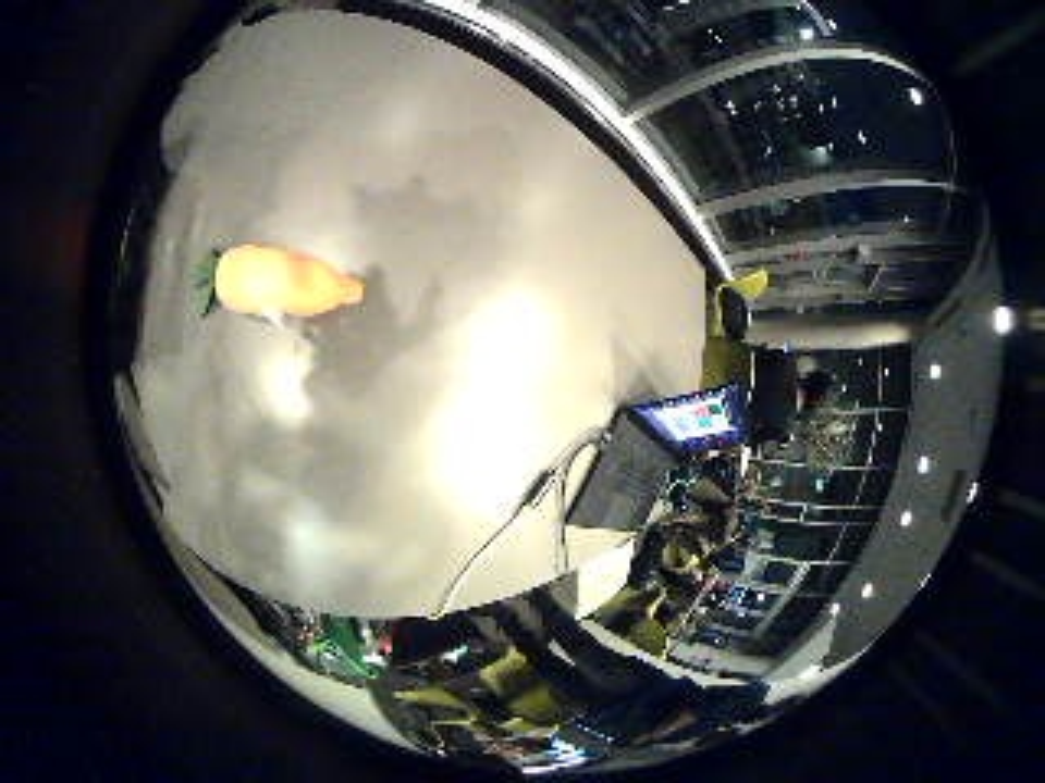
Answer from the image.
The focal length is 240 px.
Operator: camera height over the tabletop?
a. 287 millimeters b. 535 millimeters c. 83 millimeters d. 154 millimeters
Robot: a.
